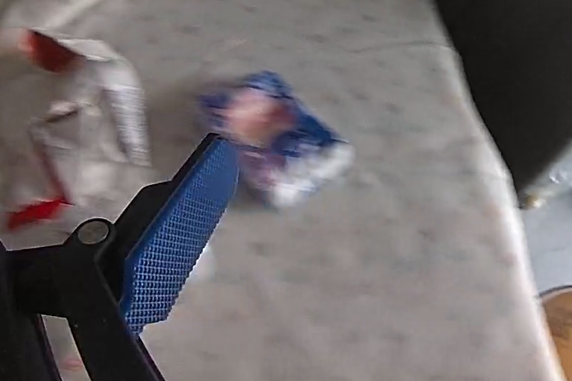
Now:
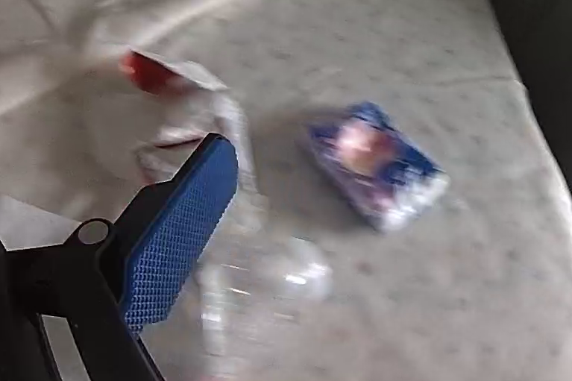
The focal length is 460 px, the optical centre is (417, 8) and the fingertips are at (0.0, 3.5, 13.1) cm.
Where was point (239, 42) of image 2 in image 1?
[146, 18]
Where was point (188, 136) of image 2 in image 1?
[72, 108]
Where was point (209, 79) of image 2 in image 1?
[105, 53]
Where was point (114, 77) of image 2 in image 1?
[21, 59]
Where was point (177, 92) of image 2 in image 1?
[72, 68]
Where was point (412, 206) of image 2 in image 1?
[309, 179]
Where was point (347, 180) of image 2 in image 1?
[238, 152]
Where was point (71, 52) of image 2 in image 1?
out of view
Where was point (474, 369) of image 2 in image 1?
[383, 360]
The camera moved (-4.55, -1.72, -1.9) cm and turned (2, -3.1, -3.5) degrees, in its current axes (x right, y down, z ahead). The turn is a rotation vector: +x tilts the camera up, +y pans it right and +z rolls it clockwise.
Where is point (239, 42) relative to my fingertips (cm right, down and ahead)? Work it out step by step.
Same point in image 1: (146, 18)
Lens distortion: too large to triangulate
Depth ≈ 29.8 cm
Right of the camera ≈ -12.2 cm
Down from the camera ≈ 2.3 cm
From the fingertips = (right, down, depth) - fingertips = (-12.2, 2.3, 29.8) - (0.0, 3.5, 13.1) = (-12.2, -1.2, 16.7) cm
Between the fingers? no
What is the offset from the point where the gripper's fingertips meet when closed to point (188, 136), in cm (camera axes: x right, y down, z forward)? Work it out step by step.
Same point in image 1: (72, 108)
Lens distortion: too large to triangulate
Depth ≈ 20.0 cm
Right of the camera ≈ -11.3 cm
Down from the camera ≈ 6.3 cm
From the fingertips = (right, down, depth) - fingertips = (-11.3, 6.3, 20.0) - (0.0, 3.5, 13.1) = (-11.3, 2.8, 6.9) cm
Between the fingers? no
